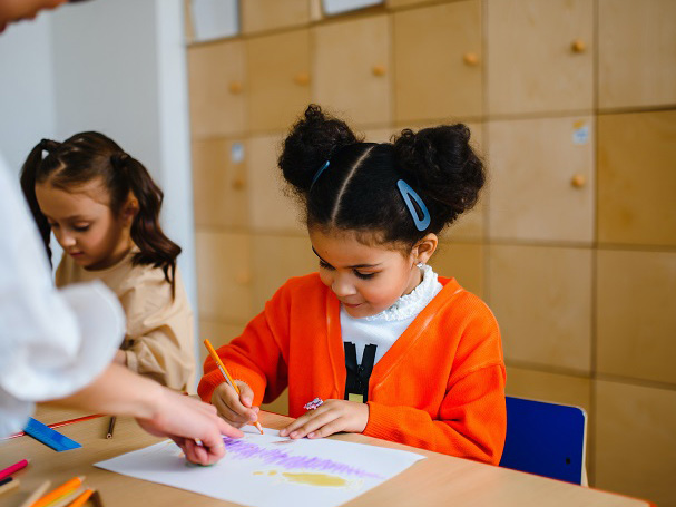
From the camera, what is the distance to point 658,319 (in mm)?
2300

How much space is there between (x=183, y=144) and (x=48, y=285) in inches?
115

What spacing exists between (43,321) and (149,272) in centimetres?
122

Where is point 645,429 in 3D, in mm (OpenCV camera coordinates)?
(910, 521, 2338)

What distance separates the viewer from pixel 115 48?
352cm

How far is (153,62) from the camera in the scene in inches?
132

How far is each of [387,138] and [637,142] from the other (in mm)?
879

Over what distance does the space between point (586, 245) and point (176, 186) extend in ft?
5.93

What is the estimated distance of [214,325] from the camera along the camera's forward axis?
3474mm

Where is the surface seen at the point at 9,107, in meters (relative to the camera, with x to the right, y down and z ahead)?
(-1.52, -0.67, 3.57)

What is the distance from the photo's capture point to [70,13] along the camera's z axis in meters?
3.64

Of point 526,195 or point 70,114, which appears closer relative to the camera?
point 526,195

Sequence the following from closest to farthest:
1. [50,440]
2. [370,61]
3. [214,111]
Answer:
[50,440], [370,61], [214,111]

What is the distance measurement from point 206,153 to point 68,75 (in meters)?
0.88

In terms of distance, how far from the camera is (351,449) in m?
1.07

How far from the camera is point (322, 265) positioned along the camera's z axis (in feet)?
4.52

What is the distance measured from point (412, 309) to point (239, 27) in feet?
7.17

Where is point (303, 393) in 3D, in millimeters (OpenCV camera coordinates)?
(-64, 261, 1449)

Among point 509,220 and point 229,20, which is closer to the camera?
point 509,220

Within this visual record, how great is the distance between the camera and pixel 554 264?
2480 mm

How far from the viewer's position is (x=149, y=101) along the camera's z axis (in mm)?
3395

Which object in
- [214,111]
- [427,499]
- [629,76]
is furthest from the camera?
[214,111]

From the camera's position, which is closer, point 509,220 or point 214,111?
point 509,220
